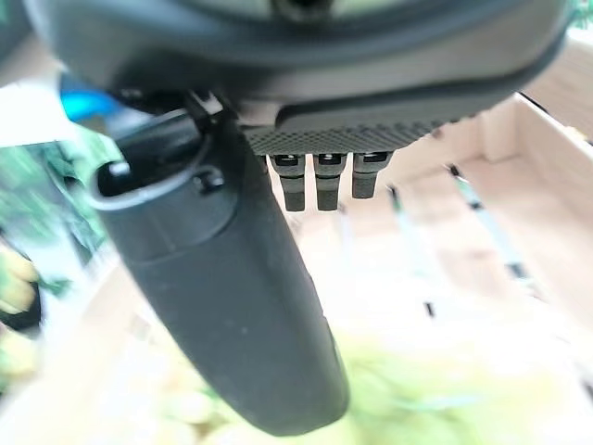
Work out which of the surface at x=521, y=159 and the surface at x=452, y=312 is closer to the camera. The surface at x=452, y=312
Straight-line distance, the surface at x=432, y=222 to the surface at x=521, y=159? No need to be exact. Spell it out. Eleven centimetres
quick q: the surface at x=110, y=259 farther from cam than the surface at x=307, y=311? (Y/N) Y
At what distance from the camera does the surface at x=432, y=222 appear? No need to be exact. Spell it out. Thirty centimetres
